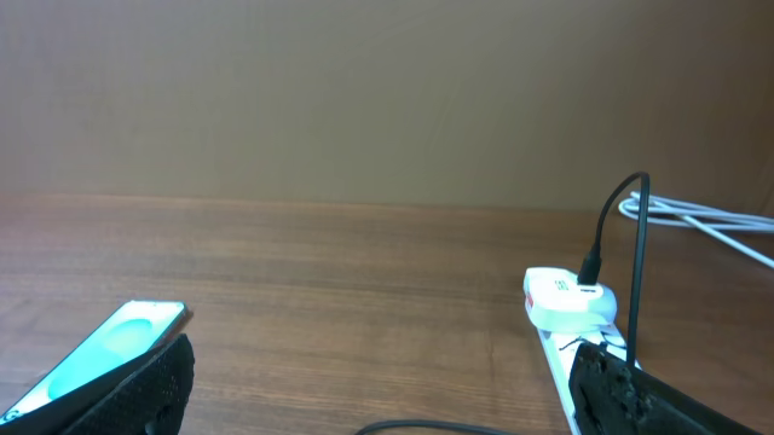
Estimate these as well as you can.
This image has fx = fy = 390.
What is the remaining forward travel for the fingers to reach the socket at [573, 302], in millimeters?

around 192 mm

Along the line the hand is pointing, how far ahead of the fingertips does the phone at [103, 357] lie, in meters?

around 0.179 m

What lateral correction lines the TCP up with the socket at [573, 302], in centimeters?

15.6 cm to the right

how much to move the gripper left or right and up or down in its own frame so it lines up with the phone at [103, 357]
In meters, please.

0.241 m to the left / 0.176 m down

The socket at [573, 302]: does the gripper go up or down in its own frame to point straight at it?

down

